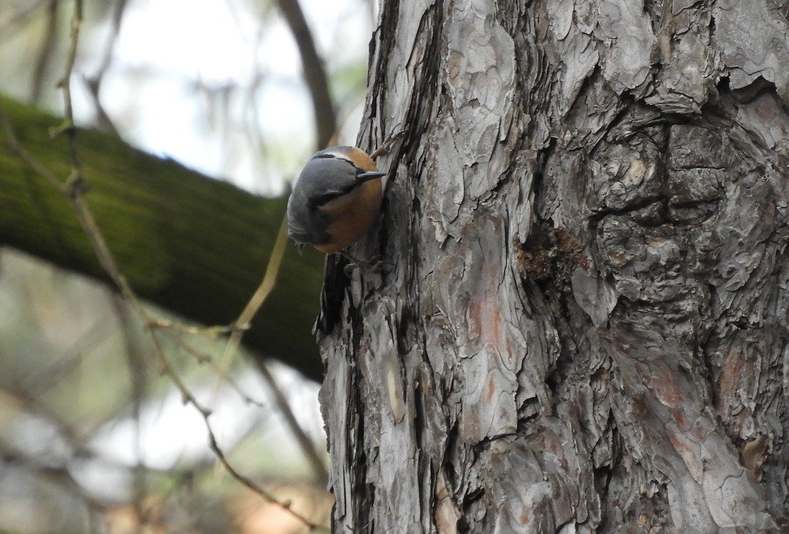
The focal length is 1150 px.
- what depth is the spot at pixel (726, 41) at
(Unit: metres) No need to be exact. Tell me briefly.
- 0.51 meters or so.
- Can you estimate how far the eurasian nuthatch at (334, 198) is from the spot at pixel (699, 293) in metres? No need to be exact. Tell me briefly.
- Somewhere around 0.22 meters.
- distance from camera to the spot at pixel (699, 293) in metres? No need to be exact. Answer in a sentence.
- I'd estimate 0.50 meters.
